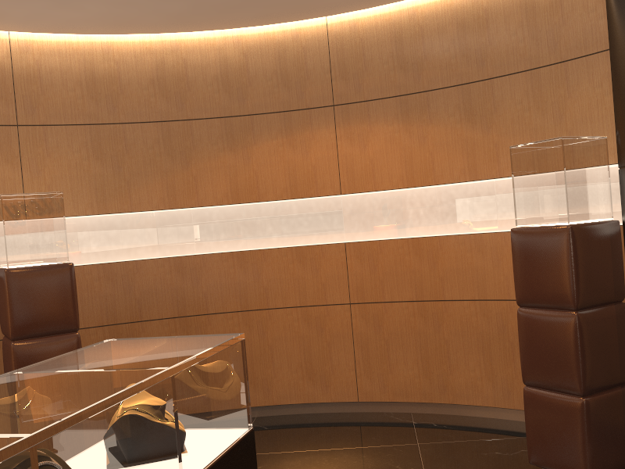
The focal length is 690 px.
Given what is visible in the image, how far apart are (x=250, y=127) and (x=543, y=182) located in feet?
8.98

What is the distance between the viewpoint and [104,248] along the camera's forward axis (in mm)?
5774

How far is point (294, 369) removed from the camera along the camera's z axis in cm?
593

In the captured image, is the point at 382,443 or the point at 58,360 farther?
the point at 382,443

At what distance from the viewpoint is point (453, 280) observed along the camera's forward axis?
5435 millimetres

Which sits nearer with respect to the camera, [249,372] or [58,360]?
[58,360]

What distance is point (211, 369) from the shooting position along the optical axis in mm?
2394

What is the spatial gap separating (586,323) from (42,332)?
3.51m

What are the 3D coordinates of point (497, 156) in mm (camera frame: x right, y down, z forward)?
(1384, -582, 5161)

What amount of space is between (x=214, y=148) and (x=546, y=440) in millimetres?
3491

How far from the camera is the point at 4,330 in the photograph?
4.81 metres

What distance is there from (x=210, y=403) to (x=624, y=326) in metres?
2.76

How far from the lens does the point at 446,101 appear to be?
5.38 m

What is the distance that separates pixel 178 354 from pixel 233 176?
3.70 meters

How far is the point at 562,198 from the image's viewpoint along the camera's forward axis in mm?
3921

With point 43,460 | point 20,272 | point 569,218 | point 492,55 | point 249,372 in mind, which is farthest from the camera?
point 249,372

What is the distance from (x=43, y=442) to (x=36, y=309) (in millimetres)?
3461

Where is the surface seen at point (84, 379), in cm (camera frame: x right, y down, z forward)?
(-67, 43, 206)

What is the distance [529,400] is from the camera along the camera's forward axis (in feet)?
13.8

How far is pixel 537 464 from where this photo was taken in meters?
4.19

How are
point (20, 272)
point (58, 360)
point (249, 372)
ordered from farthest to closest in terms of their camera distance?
point (249, 372), point (20, 272), point (58, 360)

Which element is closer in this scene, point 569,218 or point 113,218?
point 569,218

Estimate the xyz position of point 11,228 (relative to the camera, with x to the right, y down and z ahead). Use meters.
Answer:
(-2.03, -0.04, 4.72)
